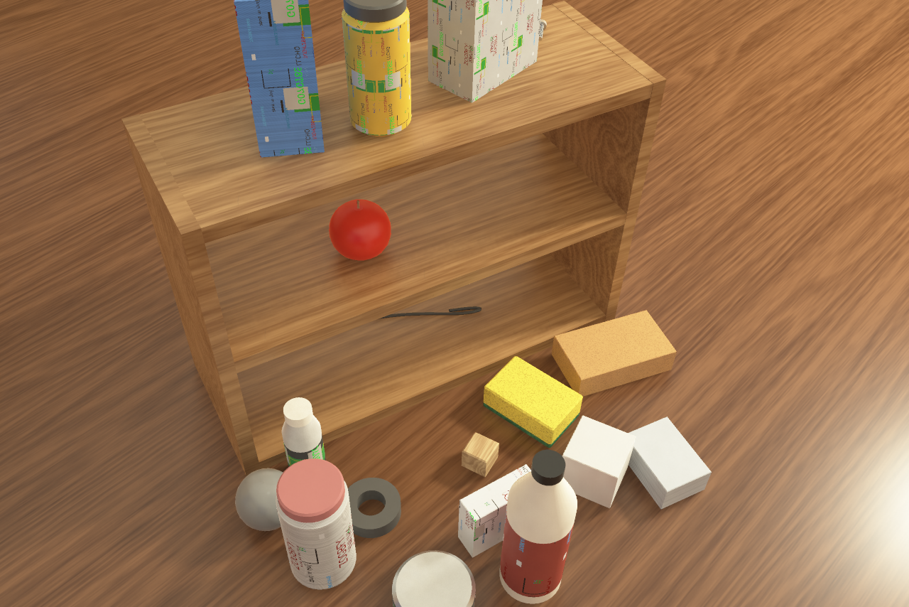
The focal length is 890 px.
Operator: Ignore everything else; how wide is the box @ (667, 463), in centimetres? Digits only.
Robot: 7.0
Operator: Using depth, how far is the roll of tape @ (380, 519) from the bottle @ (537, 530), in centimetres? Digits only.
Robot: 21.8
